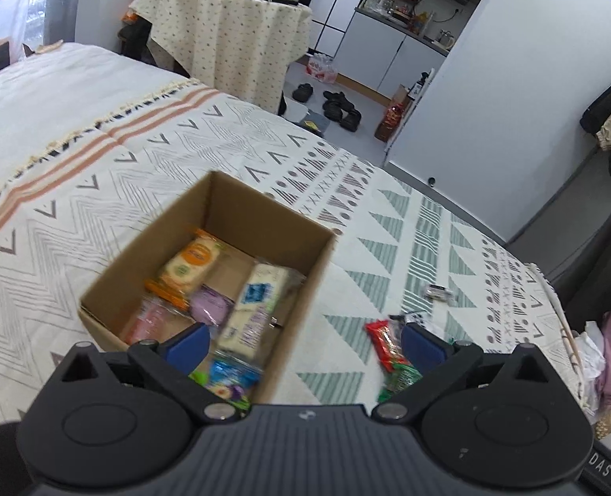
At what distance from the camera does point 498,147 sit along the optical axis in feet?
4.016

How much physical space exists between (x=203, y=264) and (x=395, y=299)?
10.33 inches

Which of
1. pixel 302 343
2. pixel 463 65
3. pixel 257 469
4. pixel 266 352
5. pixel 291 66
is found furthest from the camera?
pixel 291 66

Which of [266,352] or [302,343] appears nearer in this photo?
[266,352]

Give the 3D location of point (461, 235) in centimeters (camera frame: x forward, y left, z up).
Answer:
(56.7, -33.3, 2.8)

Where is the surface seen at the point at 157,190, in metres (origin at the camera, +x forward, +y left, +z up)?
(0.373, 0.208, 0.082)

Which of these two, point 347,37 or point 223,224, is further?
point 347,37

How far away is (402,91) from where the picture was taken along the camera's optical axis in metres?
1.837

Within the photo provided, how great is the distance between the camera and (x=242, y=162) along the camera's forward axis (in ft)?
1.589

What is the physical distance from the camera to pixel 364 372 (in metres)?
0.306

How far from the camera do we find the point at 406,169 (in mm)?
1550

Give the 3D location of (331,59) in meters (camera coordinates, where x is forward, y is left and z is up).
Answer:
(2.243, -0.230, 1.697)

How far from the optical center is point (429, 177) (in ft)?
4.962

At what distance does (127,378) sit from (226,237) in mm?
273

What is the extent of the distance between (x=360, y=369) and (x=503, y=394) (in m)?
0.272

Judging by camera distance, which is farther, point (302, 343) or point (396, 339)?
point (396, 339)

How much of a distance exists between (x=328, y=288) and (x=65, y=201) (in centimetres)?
38.8

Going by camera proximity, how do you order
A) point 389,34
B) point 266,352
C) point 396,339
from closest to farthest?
1. point 266,352
2. point 396,339
3. point 389,34

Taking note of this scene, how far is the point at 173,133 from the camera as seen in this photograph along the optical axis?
0.479 metres

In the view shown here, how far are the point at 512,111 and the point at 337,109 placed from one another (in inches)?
41.72

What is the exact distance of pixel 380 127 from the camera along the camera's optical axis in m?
1.740

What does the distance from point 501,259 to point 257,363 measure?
589 mm

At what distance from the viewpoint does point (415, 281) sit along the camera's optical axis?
17.27 inches
